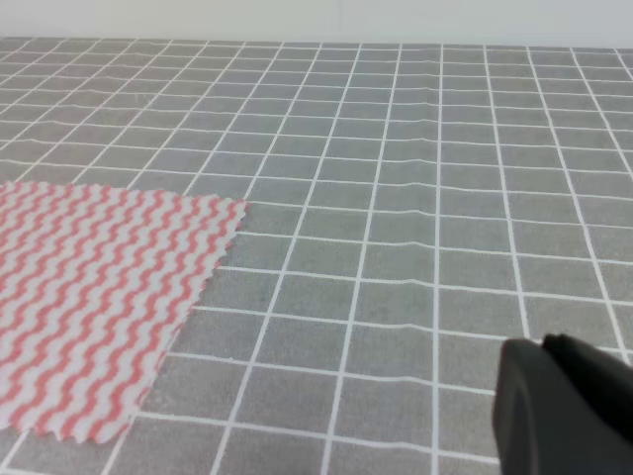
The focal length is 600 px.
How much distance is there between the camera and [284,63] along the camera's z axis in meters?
0.665

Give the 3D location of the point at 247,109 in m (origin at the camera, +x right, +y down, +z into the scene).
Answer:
(-0.055, -0.137, 0.570)

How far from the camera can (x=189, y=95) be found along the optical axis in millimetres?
599

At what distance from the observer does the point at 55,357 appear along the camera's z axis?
0.316m

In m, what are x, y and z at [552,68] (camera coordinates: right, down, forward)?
(0.255, -0.192, 0.626)

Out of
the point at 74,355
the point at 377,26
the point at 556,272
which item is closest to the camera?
the point at 74,355

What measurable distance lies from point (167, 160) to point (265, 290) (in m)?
0.190

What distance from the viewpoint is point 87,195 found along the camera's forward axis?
1.464 ft

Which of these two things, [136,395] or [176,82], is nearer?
[136,395]

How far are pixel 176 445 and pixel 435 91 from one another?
442 mm

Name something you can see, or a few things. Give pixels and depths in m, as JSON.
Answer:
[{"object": "towel", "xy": [100, 298], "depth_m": 0.353}]

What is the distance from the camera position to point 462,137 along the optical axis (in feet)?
1.668

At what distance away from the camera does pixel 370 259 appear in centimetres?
37.5

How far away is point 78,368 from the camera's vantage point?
310 mm

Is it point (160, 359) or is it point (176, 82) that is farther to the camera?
point (176, 82)

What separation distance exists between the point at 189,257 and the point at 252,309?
0.067 metres

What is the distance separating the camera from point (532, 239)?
1.269 ft

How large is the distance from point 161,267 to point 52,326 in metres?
0.071
